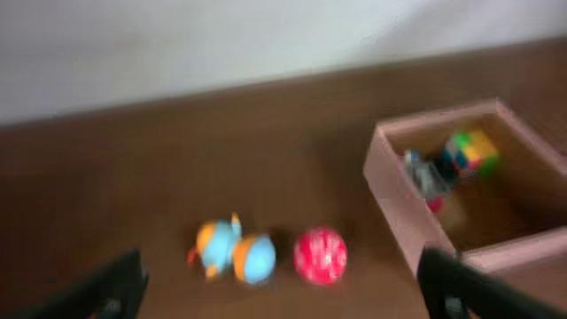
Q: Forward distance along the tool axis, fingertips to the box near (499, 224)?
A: About 0.248 meters
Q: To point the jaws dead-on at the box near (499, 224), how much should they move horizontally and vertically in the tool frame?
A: Right by 0.300 meters / down by 0.184 meters
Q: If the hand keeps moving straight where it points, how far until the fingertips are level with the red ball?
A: About 0.180 meters
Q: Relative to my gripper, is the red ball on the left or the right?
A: Right
